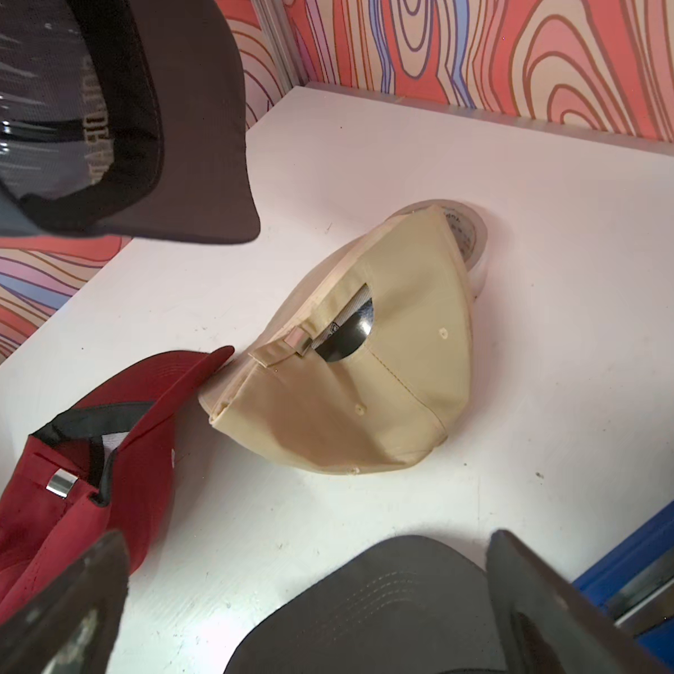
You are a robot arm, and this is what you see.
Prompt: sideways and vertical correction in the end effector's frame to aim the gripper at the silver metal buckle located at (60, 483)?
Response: Move the gripper 22.0 cm to the left and 16.7 cm down.

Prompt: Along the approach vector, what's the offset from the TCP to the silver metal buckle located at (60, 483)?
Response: Looks like 17.7 cm.

